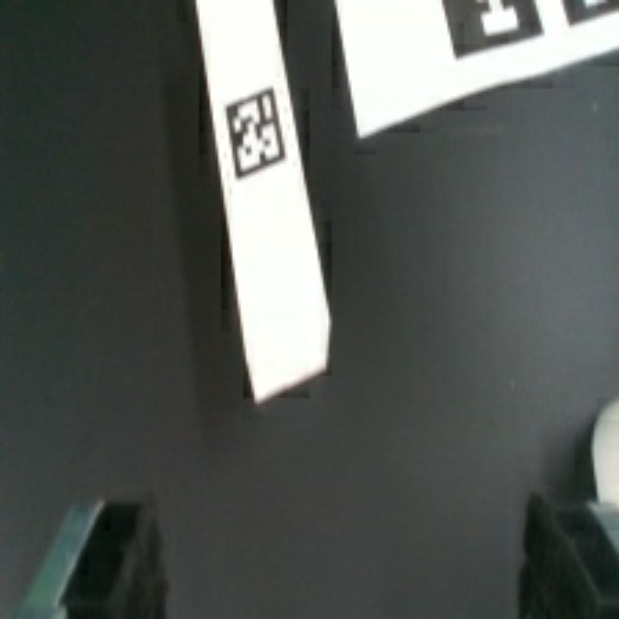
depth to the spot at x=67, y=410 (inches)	7
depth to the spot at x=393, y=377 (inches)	7
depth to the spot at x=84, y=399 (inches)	7
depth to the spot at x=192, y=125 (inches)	8
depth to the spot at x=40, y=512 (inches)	7
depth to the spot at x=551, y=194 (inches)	8
